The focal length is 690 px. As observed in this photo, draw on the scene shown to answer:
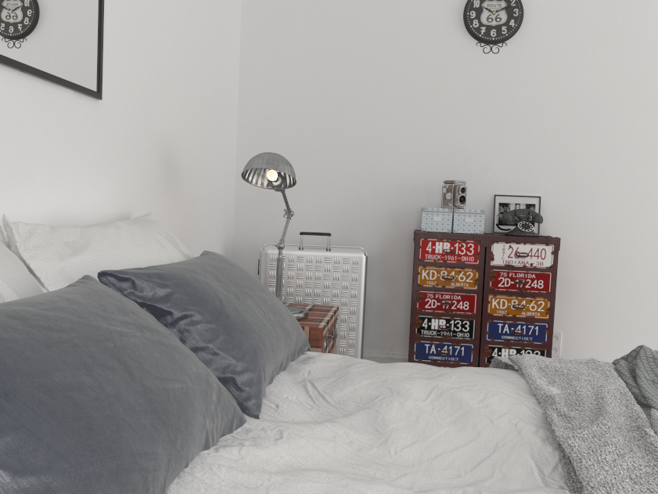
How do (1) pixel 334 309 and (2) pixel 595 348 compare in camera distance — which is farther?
(2) pixel 595 348

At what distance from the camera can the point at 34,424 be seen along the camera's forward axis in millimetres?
824

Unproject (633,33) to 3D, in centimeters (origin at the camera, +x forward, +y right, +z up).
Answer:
(385, 166, 116)

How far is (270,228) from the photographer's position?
4125 mm

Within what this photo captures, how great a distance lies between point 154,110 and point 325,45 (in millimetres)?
1565

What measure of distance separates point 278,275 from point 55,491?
89.6 inches

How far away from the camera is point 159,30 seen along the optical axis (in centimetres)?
278

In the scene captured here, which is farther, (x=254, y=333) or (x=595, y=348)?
(x=595, y=348)

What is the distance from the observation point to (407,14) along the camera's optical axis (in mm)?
3974

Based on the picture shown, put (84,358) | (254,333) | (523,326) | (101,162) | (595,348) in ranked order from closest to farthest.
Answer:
1. (84,358)
2. (254,333)
3. (101,162)
4. (523,326)
5. (595,348)

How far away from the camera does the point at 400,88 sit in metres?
4.00

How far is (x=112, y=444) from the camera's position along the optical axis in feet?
2.96

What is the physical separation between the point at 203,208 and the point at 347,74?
122 cm

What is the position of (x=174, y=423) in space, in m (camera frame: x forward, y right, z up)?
(1.08, -0.24, -0.28)

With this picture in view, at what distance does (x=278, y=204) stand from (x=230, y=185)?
30 cm

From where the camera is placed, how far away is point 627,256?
391 cm

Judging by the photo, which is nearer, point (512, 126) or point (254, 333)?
point (254, 333)

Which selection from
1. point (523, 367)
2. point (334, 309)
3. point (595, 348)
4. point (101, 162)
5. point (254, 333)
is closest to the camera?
point (254, 333)

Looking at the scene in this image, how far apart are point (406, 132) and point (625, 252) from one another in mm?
1388

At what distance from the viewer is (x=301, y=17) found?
4042 mm

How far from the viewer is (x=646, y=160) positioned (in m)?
3.87

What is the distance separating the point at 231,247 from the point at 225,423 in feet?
9.20

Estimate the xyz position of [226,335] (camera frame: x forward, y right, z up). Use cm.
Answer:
(165, -24, -21)
